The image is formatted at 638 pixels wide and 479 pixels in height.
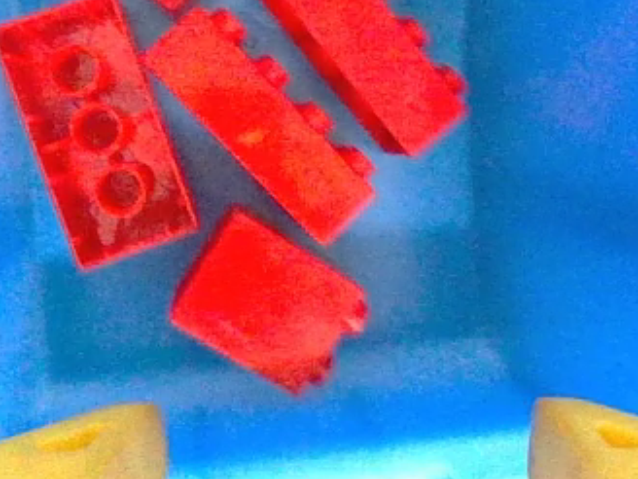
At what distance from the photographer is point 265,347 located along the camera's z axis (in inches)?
7.64

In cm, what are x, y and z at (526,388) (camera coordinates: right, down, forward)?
(5.4, 3.8, 20.3)

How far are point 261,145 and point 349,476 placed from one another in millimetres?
79

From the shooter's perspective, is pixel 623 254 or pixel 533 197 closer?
pixel 623 254

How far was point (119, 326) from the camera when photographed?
219 mm

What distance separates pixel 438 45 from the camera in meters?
0.22

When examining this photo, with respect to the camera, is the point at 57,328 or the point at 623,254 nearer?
the point at 623,254

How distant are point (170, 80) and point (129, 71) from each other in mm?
18

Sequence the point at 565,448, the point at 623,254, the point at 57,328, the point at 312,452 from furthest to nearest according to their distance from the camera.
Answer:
the point at 57,328 > the point at 312,452 > the point at 623,254 > the point at 565,448

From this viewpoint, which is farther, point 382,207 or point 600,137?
point 382,207

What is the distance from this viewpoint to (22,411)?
0.20 m

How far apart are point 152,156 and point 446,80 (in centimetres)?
7.8

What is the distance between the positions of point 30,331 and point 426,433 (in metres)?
0.11

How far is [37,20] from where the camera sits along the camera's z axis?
0.18m

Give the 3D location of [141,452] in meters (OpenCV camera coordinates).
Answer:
(-0.019, 0.023, 0.087)

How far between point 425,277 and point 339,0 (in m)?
0.09

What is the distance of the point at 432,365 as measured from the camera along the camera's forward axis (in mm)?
226

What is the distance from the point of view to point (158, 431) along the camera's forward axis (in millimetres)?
95

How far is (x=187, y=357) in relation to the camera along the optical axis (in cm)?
22.2

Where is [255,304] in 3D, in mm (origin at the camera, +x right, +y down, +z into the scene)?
(-16, 16, 192)

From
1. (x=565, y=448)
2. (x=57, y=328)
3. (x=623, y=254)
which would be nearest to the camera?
(x=565, y=448)

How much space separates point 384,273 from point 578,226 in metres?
0.07

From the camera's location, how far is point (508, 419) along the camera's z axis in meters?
0.19
